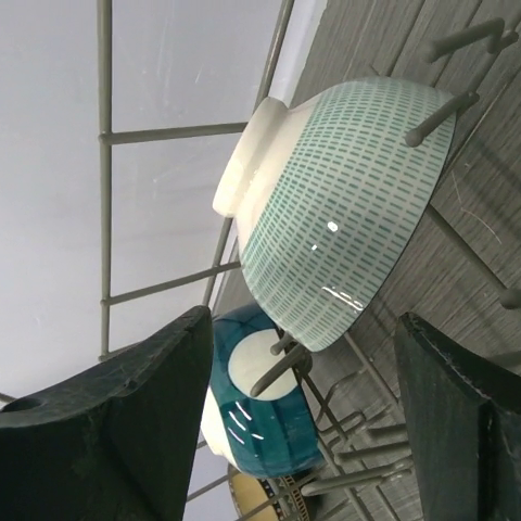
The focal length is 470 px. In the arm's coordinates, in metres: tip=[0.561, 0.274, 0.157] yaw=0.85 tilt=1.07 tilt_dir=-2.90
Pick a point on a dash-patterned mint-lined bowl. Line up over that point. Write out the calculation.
Dash-patterned mint-lined bowl: pixel (326, 185)
Where the gripper would land: (325, 316)
Offset right in the picture ≈ -0.004 m
Offset up in the picture ≈ 0.043 m
Picture right, in the arm's axes = (cos(yaw), sin(yaw)) = (cos(0.85), sin(0.85)) = (0.660, 0.751)
Picture up, in the arm's axes = (-sin(yaw), cos(yaw)) = (-0.751, 0.660)
Move = offset right × picture right + offset up × picture up = -0.004 × (0.660, 0.751) + 0.043 × (-0.751, 0.660) = (-0.035, 0.025) m
Goal = tip + move = (0.561, 0.274) + (-0.035, 0.025) = (0.526, 0.299) m
Distance to move = √((-0.035)² + 0.025²) = 0.043 m
Lined up before moving (within 0.02 m)? 0.043 ≥ 0.02, so no
